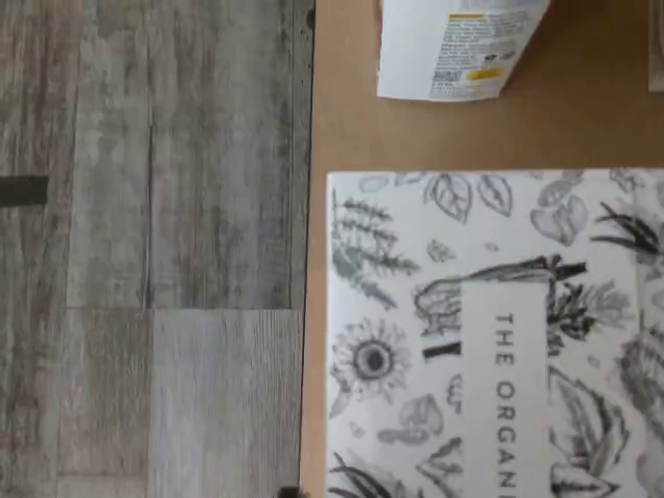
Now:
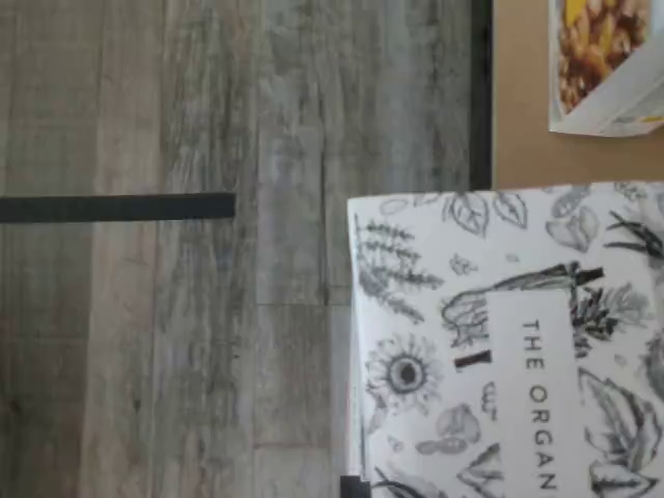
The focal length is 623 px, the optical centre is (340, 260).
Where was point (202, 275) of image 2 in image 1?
[7, 272]
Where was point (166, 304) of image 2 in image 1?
out of view
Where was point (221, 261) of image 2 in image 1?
[28, 256]
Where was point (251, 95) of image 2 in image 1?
[70, 62]
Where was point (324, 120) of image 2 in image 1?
[153, 90]
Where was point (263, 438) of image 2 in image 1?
[68, 465]
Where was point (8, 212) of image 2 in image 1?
out of view
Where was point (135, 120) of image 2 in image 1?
out of view
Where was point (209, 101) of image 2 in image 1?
[22, 69]
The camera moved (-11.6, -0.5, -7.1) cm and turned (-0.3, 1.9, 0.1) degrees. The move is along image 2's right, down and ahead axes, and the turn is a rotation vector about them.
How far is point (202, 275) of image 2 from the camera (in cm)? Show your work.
Same point in image 1: (7, 272)
Lens distortion: small
With the camera's turn undone = (7, 272) rotated by (0.3, -1.9, -0.1) degrees = (-20, 270)
Disparity in x = -20 - 202 = -222 px
Pixels from centre = -20 - 340 = -360 px
Depth = (focal length · move right - pixels from centre · move ahead) / disparity = (623 · (-11.6) - (-360) · (-7.1)) / (-222) = (-7226.8 - 2556) / (-222) = -9782.8 / (-222) = 44.1 cm
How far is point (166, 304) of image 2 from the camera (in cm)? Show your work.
Same point in image 1: out of view, so can't triangulate
Estimated depth ≈ 44.3 cm
